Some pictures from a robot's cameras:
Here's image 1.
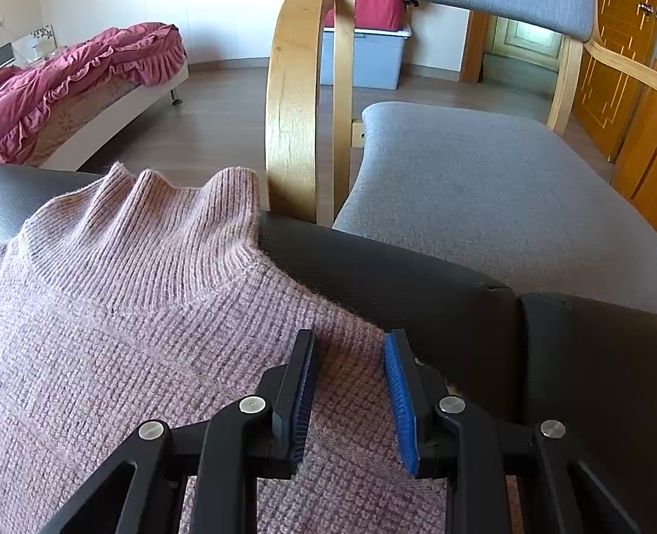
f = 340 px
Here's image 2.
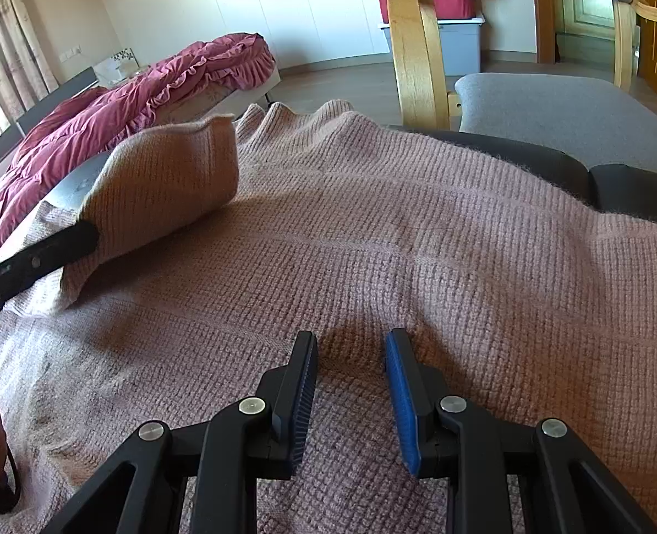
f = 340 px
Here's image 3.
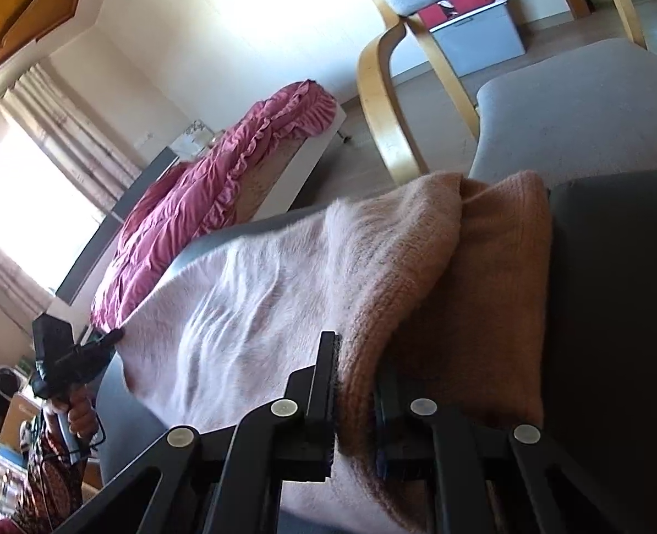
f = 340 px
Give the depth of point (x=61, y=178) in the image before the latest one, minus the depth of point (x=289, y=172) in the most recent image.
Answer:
-80.7 cm.
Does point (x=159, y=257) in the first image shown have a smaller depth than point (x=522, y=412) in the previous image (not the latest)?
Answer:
Nope.
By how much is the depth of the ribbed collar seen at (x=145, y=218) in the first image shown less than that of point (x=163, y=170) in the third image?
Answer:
280.9 cm.
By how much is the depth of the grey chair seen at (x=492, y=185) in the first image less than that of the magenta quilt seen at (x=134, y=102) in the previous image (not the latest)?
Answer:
65.0 cm.
